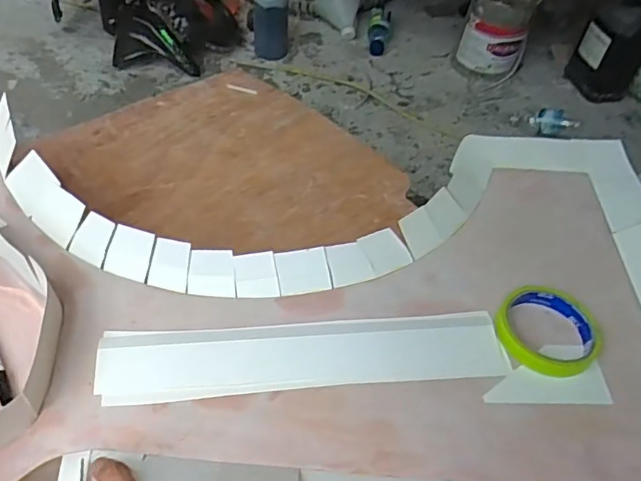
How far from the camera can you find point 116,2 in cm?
144.0

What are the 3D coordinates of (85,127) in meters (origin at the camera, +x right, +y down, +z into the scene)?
(-0.396, -0.190, 0.917)

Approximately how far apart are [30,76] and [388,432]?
1.403 m

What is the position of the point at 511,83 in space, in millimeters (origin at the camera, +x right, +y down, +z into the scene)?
(524, -432, 1612)

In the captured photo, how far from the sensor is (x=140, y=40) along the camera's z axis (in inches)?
57.61

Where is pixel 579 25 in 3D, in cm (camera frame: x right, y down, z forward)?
(71.0, -58.8, 163.5)

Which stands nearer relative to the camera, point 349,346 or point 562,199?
point 349,346

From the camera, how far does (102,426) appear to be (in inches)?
17.17

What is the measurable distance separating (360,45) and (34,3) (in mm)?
995

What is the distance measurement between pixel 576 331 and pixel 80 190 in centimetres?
65.9

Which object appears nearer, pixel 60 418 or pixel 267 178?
pixel 60 418

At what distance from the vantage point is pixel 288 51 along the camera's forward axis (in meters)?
1.614

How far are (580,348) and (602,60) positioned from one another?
1.194 m

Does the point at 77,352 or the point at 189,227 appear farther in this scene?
the point at 189,227

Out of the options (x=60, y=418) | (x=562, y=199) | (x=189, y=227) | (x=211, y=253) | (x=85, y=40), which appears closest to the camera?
(x=60, y=418)

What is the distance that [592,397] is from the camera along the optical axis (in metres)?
0.494

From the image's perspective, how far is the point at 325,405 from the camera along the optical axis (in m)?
0.467

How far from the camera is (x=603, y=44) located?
4.847ft

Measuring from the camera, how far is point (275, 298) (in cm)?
54.2

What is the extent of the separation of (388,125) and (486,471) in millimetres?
1085

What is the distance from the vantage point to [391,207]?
0.837 metres

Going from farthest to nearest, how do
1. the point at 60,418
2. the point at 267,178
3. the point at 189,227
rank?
the point at 267,178, the point at 189,227, the point at 60,418

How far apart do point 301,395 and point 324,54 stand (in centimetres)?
133.5
